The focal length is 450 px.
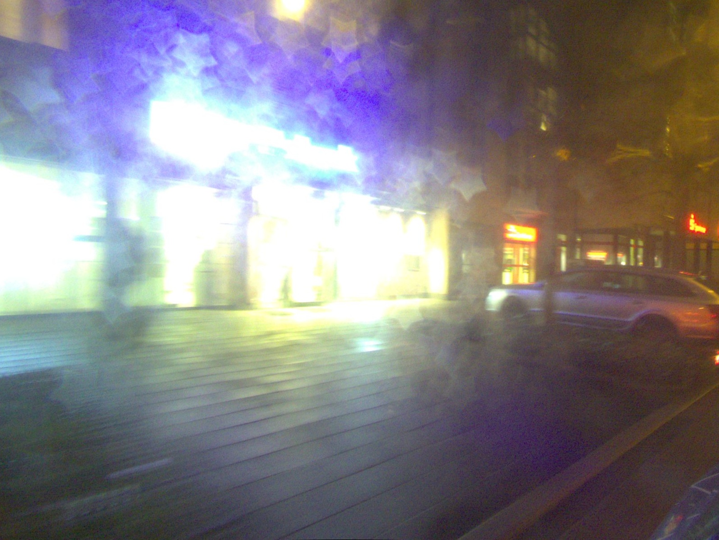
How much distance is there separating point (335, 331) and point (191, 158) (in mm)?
5254

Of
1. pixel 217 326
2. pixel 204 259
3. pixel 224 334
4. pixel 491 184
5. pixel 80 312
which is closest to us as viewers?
pixel 224 334

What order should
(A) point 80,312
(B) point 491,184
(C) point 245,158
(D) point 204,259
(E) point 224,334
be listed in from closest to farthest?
(C) point 245,158 < (E) point 224,334 < (A) point 80,312 < (D) point 204,259 < (B) point 491,184

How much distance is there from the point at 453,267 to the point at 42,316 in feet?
38.2

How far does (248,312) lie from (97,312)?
2.96 metres

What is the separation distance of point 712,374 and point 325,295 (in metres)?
29.6

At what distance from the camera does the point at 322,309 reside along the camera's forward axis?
423 inches

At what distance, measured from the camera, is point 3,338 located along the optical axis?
20.8 ft

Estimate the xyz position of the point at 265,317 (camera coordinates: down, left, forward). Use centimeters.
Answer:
(95, 194, 916)

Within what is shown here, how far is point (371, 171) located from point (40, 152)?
8.52m

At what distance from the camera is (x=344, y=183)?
10.9 metres

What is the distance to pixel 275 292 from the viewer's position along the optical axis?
393 inches

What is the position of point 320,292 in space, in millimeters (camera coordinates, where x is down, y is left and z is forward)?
(578, 1034, 11702)

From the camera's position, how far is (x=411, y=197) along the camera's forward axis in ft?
49.3

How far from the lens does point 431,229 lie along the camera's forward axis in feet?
51.2

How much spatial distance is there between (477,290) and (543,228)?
5658 millimetres

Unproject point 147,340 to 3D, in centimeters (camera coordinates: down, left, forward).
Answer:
(103, 318, 663)

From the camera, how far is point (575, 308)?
9299 millimetres

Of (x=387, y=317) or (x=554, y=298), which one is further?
(x=387, y=317)

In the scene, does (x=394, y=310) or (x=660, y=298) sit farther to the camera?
(x=394, y=310)

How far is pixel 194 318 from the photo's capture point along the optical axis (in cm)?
869

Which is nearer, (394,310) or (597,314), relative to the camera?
(597,314)

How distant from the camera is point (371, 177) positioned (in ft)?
45.3
